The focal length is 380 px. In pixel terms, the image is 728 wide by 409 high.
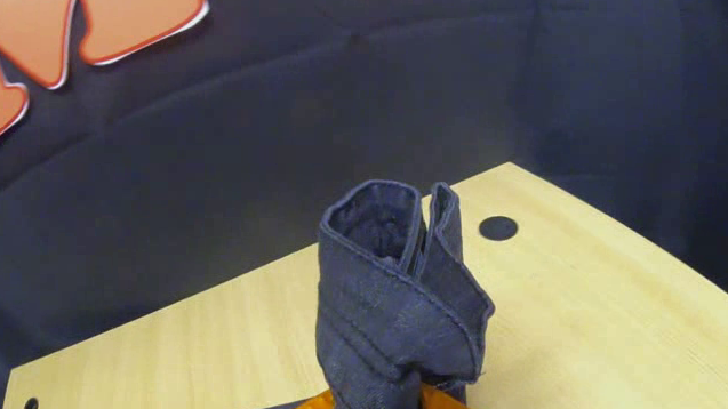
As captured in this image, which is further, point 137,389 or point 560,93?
point 560,93

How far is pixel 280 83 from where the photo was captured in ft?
1.341

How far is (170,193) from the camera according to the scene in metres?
0.430

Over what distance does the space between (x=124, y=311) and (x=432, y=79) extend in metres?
0.608

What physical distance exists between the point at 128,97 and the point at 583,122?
688 mm

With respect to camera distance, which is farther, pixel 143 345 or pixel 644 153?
pixel 644 153

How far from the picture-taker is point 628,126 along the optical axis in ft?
1.875

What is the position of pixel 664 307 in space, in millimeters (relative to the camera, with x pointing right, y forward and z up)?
(292, 255, -105)

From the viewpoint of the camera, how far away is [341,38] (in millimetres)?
396

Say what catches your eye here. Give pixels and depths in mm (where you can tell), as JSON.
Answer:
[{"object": "counter", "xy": [644, 353], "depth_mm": 222}, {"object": "jeans", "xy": [399, 307]}]

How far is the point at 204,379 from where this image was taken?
0.317 meters

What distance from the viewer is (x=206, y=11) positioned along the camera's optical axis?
0.323 m

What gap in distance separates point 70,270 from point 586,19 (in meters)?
0.929

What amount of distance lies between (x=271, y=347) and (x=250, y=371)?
0.037 meters

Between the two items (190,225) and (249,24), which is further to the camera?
(190,225)

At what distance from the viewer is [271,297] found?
0.419m

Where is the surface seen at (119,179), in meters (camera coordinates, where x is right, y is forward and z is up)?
(-0.311, 0.395, 0.043)

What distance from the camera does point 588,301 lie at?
0.972 ft
